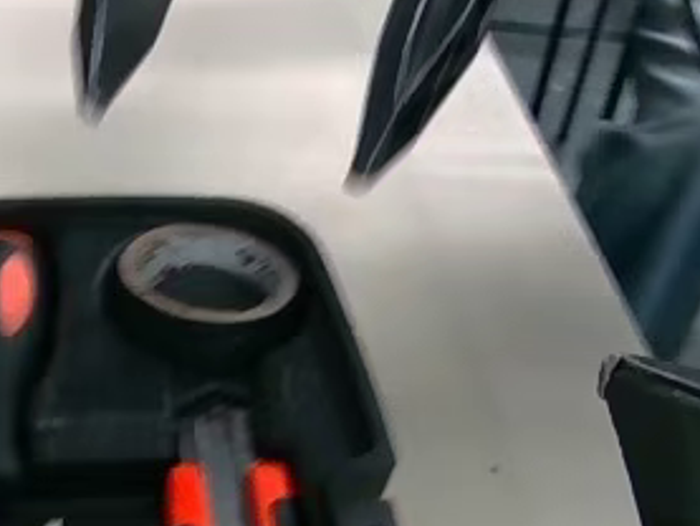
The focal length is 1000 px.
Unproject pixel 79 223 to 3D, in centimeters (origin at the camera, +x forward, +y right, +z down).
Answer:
(28.4, -7.9, -1.2)

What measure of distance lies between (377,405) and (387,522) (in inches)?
1.34

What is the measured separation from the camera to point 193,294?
26.9 centimetres

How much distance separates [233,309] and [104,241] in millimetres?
46

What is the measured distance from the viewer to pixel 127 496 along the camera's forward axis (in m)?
0.223

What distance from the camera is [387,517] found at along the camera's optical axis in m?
0.213

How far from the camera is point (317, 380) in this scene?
0.822 feet

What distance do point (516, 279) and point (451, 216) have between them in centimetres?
3.6

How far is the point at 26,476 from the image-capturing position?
0.712 feet

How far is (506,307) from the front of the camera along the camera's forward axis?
31.4cm

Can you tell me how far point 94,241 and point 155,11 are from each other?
67mm

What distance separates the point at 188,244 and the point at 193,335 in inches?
1.55

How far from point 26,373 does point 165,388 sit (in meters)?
0.035

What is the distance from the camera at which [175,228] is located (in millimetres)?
283

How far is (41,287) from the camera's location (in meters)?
0.261

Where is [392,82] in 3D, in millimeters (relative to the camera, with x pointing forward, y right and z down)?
(217, 8, -38)

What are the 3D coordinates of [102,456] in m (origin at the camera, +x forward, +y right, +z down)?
(0.224, -0.058, 0.045)

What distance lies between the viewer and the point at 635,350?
1.011 ft
